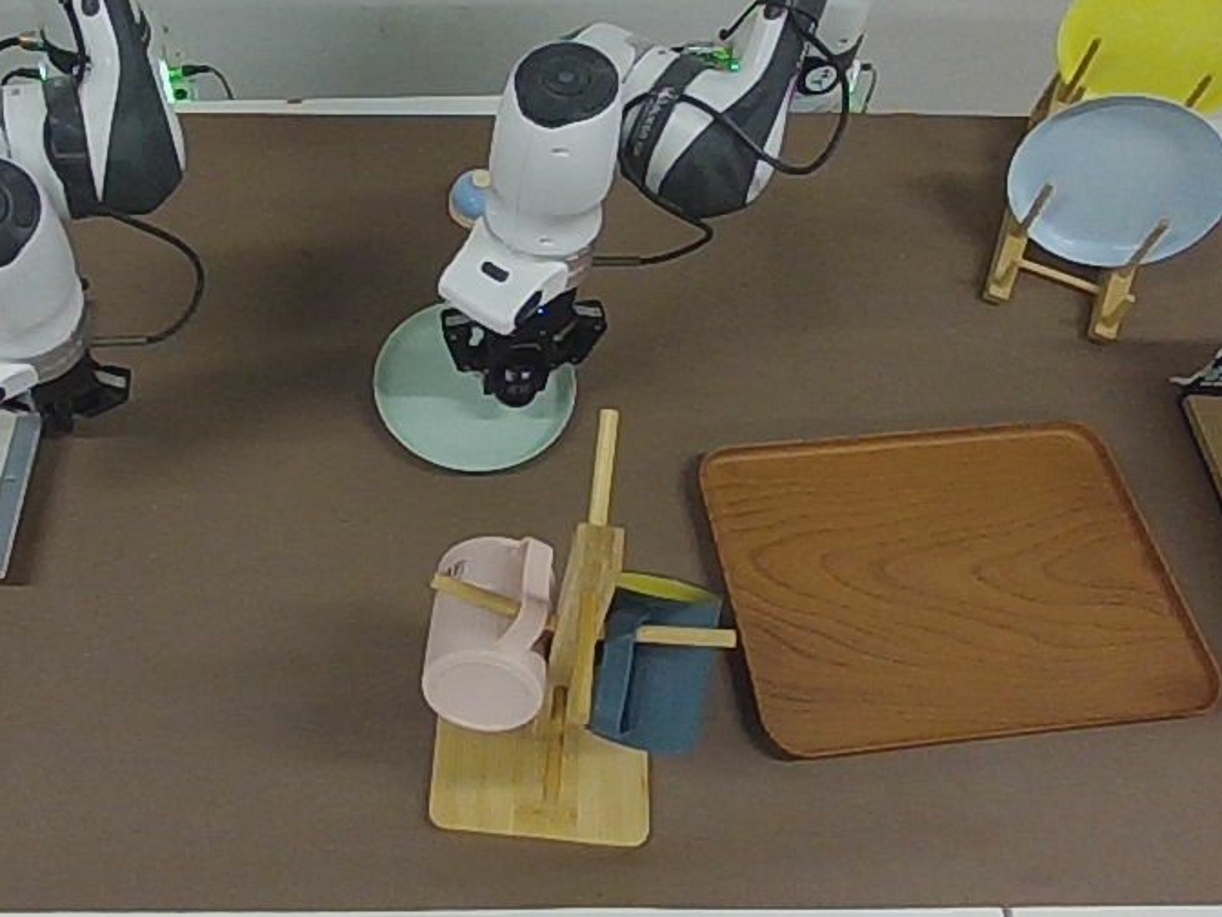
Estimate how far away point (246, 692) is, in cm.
87.1
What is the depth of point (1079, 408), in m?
1.032
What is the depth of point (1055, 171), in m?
1.079
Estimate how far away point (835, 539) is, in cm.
94.6
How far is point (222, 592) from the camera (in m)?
0.919
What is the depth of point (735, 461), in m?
0.987
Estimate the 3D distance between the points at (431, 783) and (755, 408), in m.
0.443
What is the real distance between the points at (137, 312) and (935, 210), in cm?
82.3
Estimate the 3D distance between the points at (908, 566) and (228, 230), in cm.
71.0
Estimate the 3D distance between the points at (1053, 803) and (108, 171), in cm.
82.3
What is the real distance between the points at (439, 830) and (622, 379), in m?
0.429
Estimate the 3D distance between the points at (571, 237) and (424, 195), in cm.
40.5
